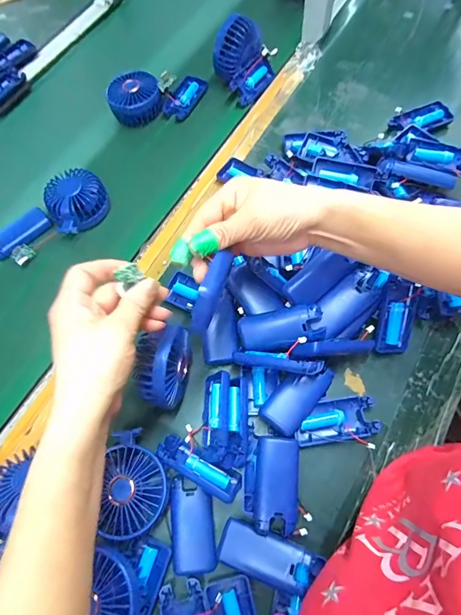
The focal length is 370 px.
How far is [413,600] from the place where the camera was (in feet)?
0.731

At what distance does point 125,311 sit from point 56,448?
107 millimetres

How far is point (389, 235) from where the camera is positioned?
32.7 cm

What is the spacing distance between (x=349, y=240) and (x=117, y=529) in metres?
0.343

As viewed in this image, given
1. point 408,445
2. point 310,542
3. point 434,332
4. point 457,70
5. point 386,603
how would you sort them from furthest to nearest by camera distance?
point 457,70, point 434,332, point 408,445, point 310,542, point 386,603

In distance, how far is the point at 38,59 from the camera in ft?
2.265

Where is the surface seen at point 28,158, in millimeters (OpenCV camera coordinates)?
(-384, -278, 710)

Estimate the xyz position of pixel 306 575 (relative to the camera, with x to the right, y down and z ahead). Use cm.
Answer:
(7.2, 25.5, 33.2)

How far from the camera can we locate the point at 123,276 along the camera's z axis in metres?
0.303

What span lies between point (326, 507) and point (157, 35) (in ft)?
3.858

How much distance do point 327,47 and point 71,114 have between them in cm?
50.7

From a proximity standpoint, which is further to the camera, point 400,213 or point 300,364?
point 300,364

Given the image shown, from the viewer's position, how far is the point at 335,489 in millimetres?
381

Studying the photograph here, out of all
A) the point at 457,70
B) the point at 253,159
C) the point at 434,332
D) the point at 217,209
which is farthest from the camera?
the point at 457,70

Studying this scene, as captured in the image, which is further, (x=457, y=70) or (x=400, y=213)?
(x=457, y=70)

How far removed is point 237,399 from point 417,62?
64.9 cm

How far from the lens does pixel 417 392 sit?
0.425 m

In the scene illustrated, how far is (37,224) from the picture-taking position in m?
0.536

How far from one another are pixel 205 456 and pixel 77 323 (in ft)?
0.706

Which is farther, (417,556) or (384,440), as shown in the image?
(384,440)

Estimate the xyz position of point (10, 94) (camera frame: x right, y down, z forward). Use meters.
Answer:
(-0.385, -0.367, 0.661)

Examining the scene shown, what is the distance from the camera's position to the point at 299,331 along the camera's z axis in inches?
15.86

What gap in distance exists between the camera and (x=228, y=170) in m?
0.558
